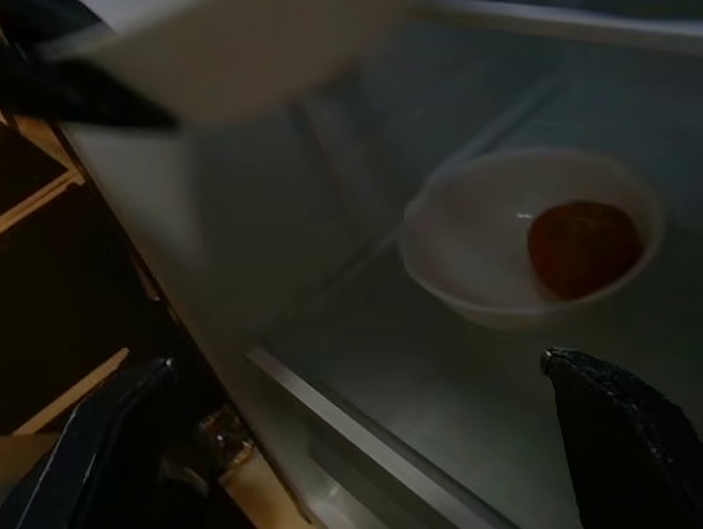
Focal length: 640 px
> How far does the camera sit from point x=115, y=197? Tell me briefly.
0.418 meters.
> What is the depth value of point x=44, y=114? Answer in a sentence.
It's about 0.169 meters away.
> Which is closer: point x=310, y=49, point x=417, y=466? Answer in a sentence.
It's point x=310, y=49.
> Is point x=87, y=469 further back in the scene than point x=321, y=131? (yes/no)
No
